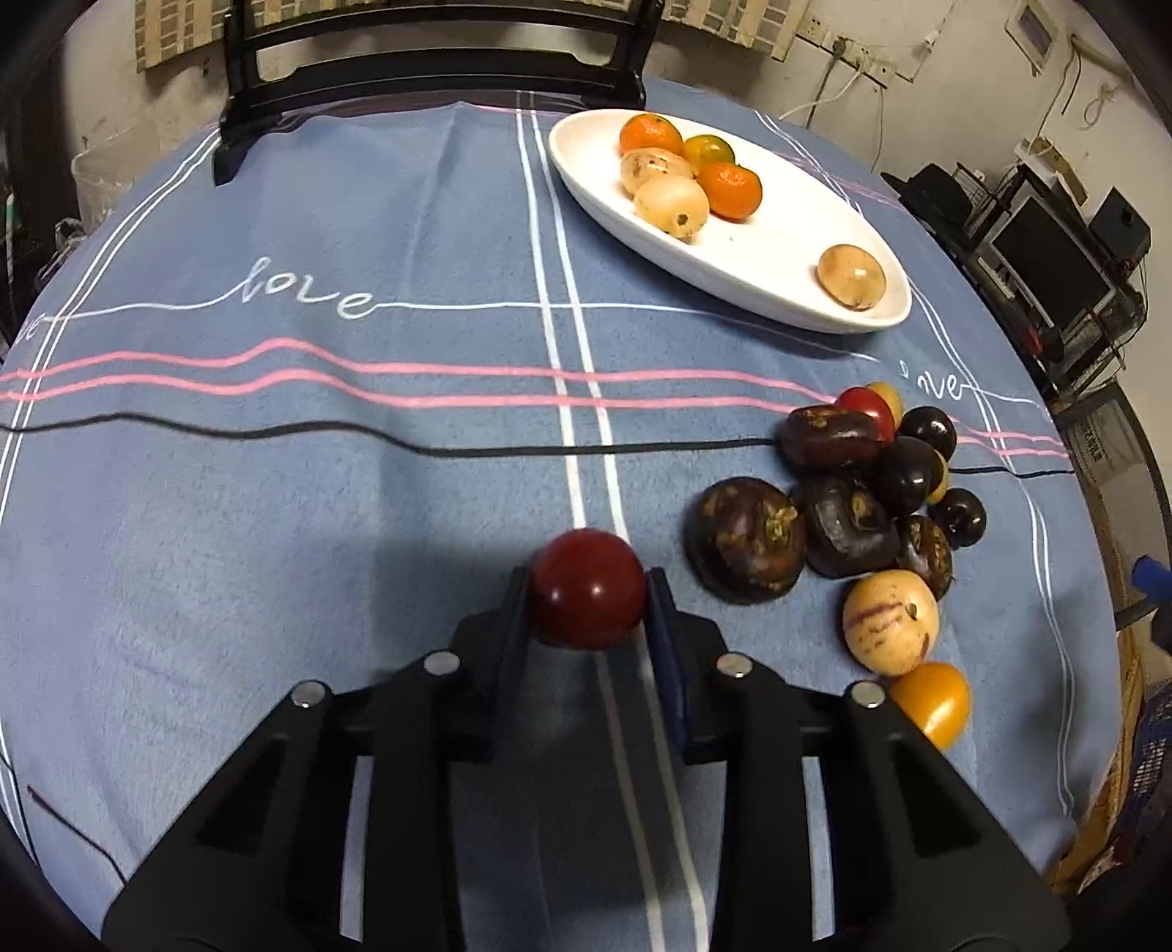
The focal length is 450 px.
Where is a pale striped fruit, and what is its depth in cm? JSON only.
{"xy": [891, 623], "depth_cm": 11.9}
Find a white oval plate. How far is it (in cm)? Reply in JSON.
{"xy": [777, 242], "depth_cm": 25.8}
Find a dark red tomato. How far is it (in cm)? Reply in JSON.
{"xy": [588, 590], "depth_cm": 10.5}
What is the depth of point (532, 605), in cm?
10.9
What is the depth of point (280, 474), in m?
0.120
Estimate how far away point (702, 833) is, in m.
0.097
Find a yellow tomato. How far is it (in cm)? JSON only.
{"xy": [935, 704], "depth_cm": 10.2}
